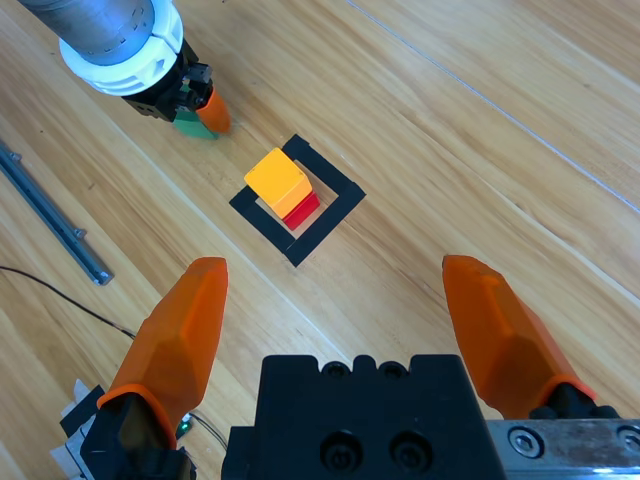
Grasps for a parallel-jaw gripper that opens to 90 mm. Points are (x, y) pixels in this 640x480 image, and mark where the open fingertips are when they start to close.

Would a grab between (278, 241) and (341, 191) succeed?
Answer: No

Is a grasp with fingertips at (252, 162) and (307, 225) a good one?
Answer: Yes

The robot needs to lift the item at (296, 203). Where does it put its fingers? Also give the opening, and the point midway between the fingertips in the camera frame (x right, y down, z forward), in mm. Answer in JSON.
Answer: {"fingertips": [[258, 212], [308, 166]], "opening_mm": 62, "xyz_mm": [-33, -53, 355]}

